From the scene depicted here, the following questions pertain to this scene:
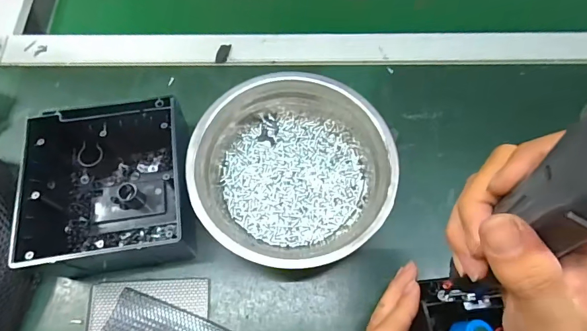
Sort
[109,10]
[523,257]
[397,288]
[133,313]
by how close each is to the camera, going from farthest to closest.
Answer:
[109,10] → [133,313] → [397,288] → [523,257]

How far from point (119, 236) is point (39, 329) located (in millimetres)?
96

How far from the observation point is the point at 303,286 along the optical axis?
34.4cm

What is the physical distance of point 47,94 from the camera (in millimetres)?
413

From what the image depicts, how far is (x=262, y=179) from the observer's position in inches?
14.24

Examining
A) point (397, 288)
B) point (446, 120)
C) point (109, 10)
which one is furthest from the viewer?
point (109, 10)

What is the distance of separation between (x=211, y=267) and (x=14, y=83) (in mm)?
297

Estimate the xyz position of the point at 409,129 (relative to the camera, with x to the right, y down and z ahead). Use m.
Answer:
(0.121, -0.037, 0.408)

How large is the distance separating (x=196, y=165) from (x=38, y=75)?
23.5cm

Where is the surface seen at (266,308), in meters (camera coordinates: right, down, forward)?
(-0.023, 0.122, 0.336)

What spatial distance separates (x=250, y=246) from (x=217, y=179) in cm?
8.4

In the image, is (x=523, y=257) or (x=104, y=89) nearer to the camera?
(x=523, y=257)

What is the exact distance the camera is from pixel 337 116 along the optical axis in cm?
37.1

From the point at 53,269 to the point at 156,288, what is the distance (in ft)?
0.299

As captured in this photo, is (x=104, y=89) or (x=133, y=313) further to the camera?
(x=104, y=89)

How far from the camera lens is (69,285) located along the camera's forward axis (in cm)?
34.0

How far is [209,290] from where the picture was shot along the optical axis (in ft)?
1.112

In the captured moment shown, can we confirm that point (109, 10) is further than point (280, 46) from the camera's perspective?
Yes

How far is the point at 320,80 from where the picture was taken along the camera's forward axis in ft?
1.163

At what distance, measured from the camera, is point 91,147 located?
13.99 inches

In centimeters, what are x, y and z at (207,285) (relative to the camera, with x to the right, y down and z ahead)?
(-7.5, 10.4, 34.1)

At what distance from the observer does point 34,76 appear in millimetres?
421

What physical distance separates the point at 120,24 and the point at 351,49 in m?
0.554
